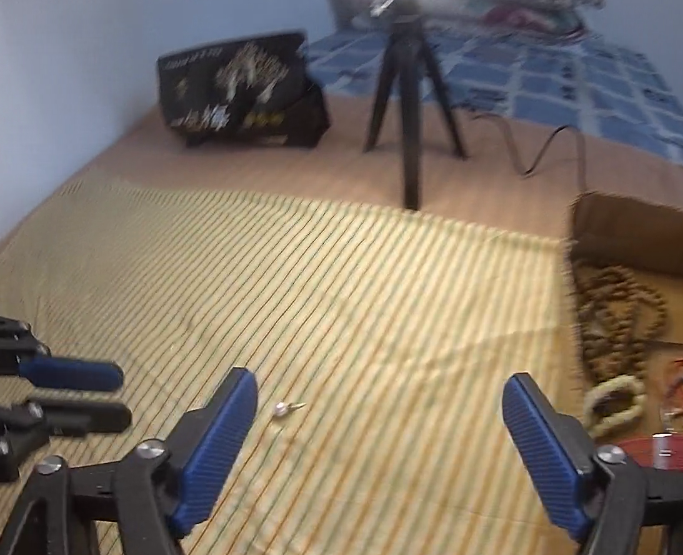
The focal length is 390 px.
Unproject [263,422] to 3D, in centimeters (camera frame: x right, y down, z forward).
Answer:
(-4.8, 8.7, 22.0)

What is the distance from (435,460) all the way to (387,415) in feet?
0.127

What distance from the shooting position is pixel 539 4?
0.717m

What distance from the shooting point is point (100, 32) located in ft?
1.522

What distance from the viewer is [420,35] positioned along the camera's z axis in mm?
287

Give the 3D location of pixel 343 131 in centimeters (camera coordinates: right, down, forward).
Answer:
(0.1, -18.9, 47.7)

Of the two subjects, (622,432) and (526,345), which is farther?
(526,345)

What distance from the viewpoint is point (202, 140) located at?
1.634 ft

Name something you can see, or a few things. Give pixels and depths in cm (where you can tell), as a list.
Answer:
- box (655,235): 22.6 cm
- pale bracelet (614,407)

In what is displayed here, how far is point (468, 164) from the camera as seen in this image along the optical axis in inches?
15.46

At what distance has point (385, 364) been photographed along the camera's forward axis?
0.777 feet

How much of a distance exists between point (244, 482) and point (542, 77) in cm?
82.9

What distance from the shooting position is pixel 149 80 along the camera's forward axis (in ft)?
1.985

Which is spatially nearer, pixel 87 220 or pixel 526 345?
pixel 526 345

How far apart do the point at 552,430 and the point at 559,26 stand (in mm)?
1093

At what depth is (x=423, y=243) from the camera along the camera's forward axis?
30.7cm

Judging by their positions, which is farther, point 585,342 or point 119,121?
point 119,121

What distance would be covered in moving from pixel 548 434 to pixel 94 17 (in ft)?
2.496
